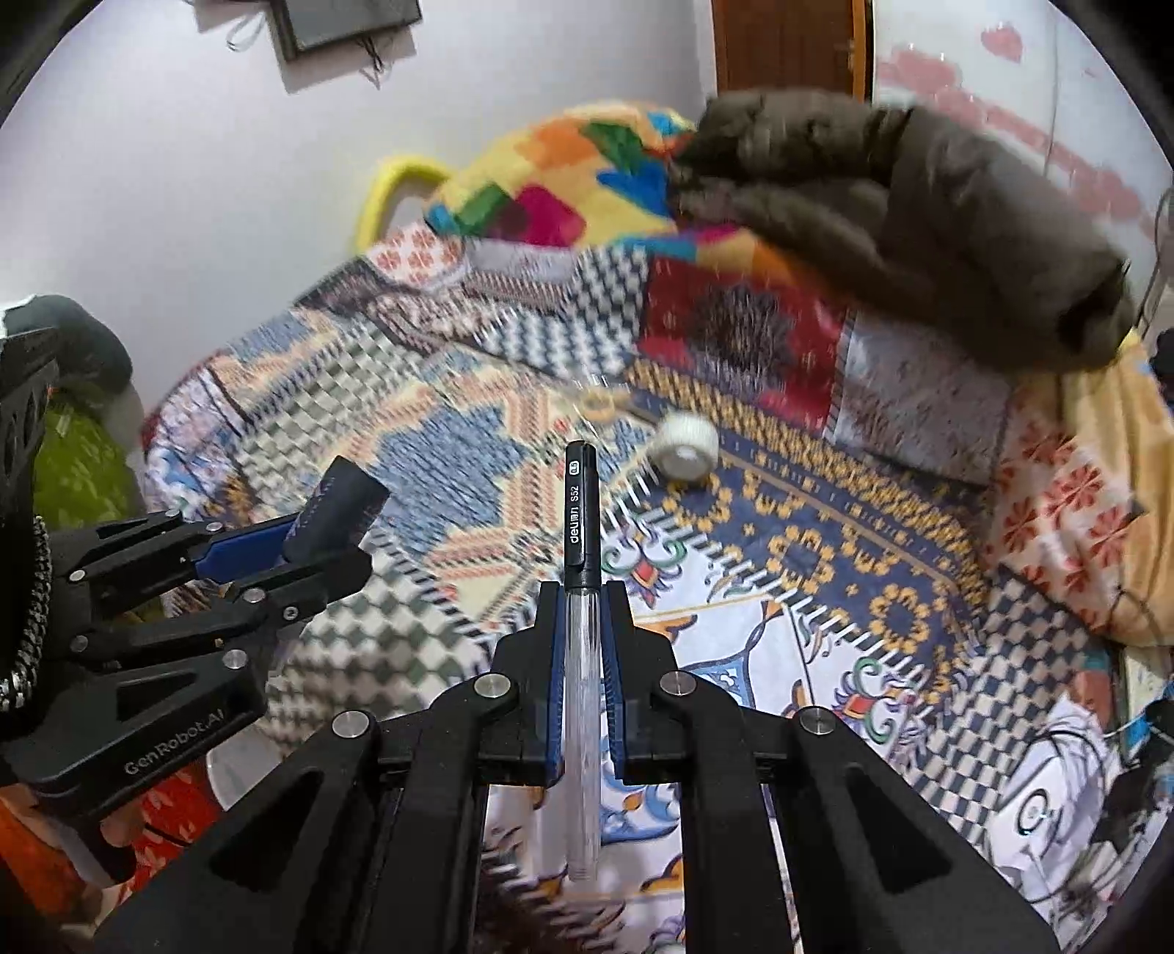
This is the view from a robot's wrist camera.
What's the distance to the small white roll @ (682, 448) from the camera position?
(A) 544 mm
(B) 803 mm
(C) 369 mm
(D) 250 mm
D
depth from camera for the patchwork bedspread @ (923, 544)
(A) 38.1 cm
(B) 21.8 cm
B
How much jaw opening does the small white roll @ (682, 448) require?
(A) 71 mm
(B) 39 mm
B
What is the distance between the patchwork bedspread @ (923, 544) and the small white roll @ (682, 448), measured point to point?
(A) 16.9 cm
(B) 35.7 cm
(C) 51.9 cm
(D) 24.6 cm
A
